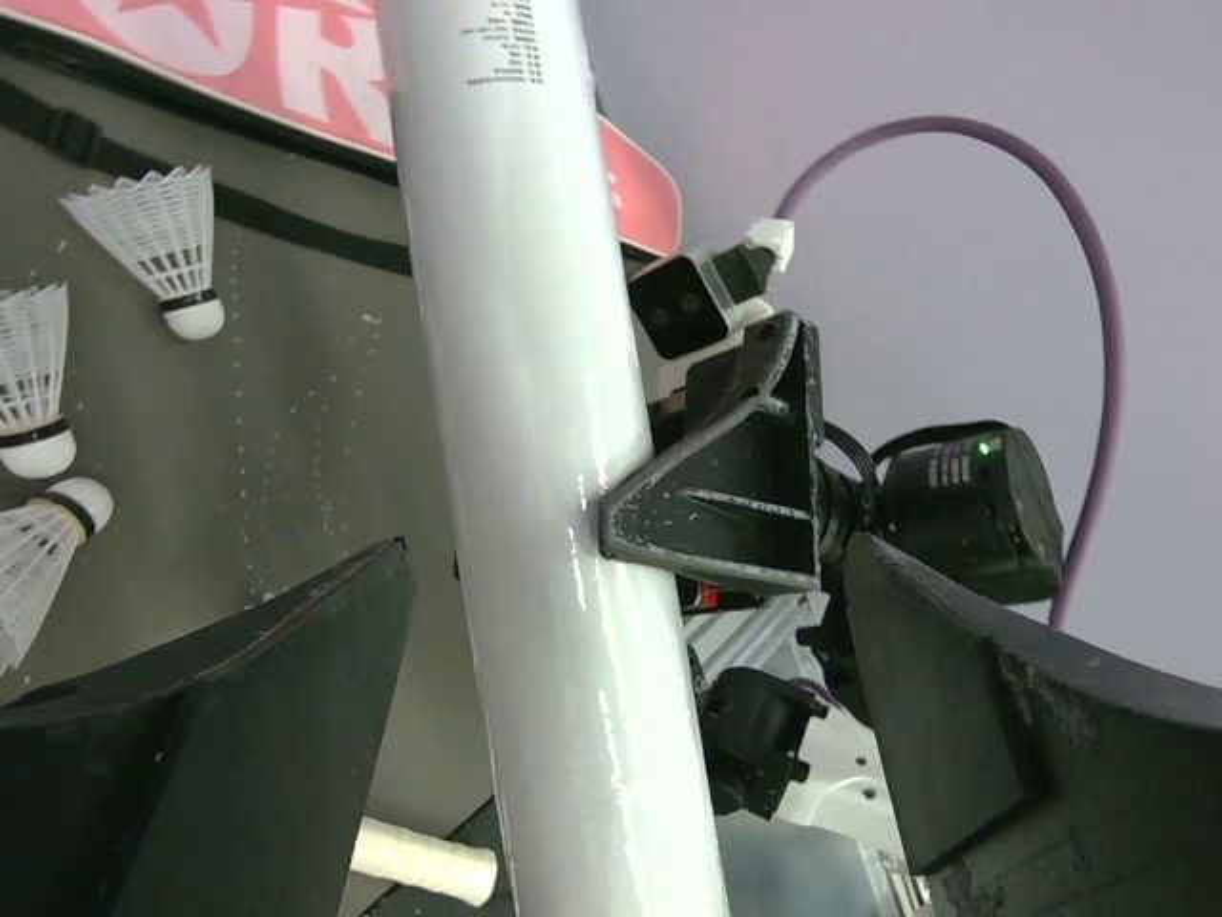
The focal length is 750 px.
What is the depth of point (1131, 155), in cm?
52.7
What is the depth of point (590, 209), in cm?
22.1
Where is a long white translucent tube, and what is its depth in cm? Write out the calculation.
Pixel: (503, 172)
Opposite edges: (450, 474), (649, 442)
Size in pixels = √((649 - 450)² + (474 - 442)²) = 202 px
True size ≈ 5.9 cm
Distance from the camera = focal length × true size / size in pixels = 750 × 5.9 / 202 = 21.9 cm
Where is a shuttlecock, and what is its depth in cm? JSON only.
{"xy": [149, 220], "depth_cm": 34.1}
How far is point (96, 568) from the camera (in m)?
0.339
